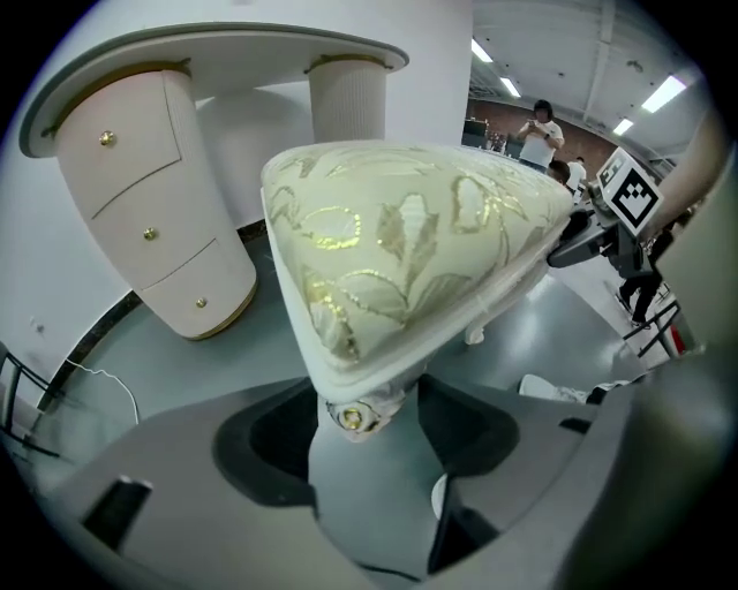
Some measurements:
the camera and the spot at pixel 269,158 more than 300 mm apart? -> Yes
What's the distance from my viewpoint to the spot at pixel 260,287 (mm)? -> 597 mm
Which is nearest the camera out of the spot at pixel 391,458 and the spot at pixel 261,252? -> The spot at pixel 391,458
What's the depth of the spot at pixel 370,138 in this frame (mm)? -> 507 mm
